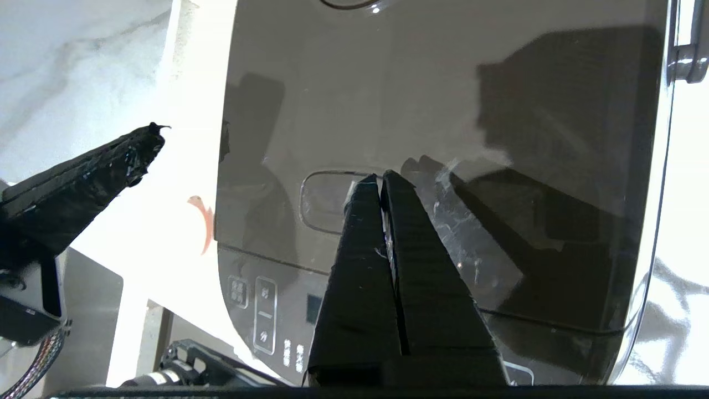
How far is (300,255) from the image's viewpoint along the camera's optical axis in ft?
0.654

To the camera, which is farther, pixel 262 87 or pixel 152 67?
pixel 152 67

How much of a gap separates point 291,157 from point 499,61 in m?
0.118

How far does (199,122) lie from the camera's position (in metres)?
0.629

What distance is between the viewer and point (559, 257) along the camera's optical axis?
0.129 m

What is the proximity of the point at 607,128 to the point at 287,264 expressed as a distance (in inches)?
6.53

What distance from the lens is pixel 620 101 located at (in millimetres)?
118

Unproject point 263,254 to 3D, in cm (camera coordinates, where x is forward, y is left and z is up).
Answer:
(22.0, 5.8, -3.2)

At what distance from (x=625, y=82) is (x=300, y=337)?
0.624 feet

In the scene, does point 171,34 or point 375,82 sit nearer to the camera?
point 375,82

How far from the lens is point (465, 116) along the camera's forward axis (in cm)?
14.5

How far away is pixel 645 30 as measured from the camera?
0.373 ft

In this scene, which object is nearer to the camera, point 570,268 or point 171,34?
point 570,268

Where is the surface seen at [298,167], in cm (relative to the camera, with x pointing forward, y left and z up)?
(20.1, 3.3, 1.9)

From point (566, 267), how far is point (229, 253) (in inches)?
7.86

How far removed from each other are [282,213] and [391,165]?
7.8 cm

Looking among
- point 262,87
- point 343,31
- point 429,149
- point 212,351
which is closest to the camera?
point 429,149

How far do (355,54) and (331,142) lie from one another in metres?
0.045

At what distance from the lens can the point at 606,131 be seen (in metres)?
0.120

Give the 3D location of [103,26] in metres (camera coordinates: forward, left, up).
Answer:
(0.581, 0.422, 0.291)

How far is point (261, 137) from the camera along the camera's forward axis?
220 millimetres

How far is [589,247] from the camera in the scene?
12.4 centimetres

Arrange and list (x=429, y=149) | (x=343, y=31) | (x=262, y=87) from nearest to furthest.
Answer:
(x=429, y=149) → (x=343, y=31) → (x=262, y=87)
